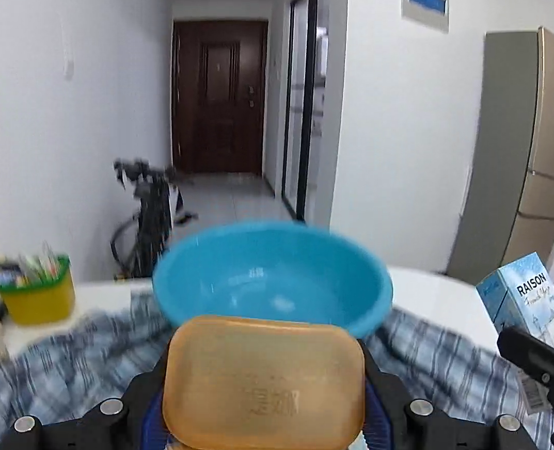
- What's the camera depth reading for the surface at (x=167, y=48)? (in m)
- Approximately 3.18 meters
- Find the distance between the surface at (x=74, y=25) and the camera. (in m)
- Approximately 0.96 meters
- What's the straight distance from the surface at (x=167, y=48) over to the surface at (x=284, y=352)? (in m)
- Approximately 3.97 meters
